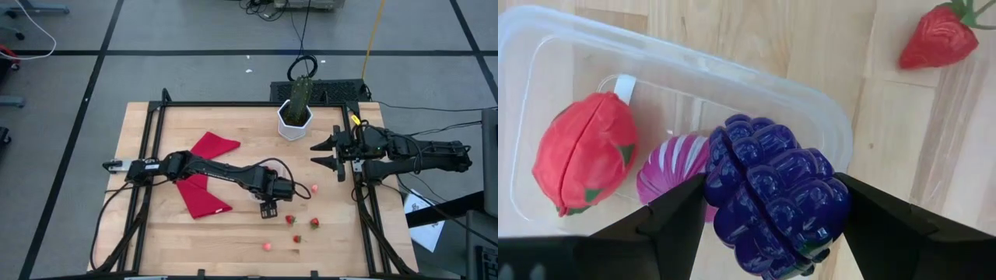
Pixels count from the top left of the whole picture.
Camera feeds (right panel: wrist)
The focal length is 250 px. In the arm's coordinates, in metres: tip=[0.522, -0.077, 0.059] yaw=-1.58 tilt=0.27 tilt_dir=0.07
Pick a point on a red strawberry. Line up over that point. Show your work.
Red strawberry: pixel (938, 39)
Going straight down, the gripper lands at: (772, 186)
Error right in the image ≈ 0.090 m
Error up in the image ≈ 0.071 m
Image right, in the arm's axes = (cos(yaw), sin(yaw)) = (cos(-1.58), sin(-1.58)) = (-0.009, -1.000)
Image up, in the arm's axes = (-sin(yaw), cos(yaw)) = (1.000, -0.009)
Move = error right × image right + error up × image up = 0.090 × (-0.009, -1.000) + 0.071 × (1.000, -0.009) = (0.070, -0.091) m
New position = tip + move = (0.522, -0.077) + (0.070, -0.091) = (0.592, -0.168) m
Distance to move = √(0.070² + (-0.091)²) = 0.115 m
Already lined up (within 0.02 m)? 0.115 ≥ 0.02, so no
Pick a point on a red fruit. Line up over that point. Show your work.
Red fruit: pixel (584, 152)
Going straight down, the gripper lands at: (772, 186)
Error right in the image ≈ -0.095 m
Error up in the image ≈ 0.013 m
Image right, in the arm's axes = (cos(yaw), sin(yaw)) = (cos(-1.58), sin(-1.58)) = (-0.009, -1.000)
Image up, in the arm's axes = (-sin(yaw), cos(yaw)) = (1.000, -0.009)
Move = error right × image right + error up × image up = -0.095 × (-0.009, -1.000) + 0.013 × (1.000, -0.009) = (0.014, 0.095) m
New position = tip + move = (0.522, -0.077) + (0.014, 0.095) = (0.536, 0.018) m
Distance to move = √(0.014² + 0.095²) = 0.096 m
Already lined up (within 0.02 m)? 0.096 ≥ 0.02, so no
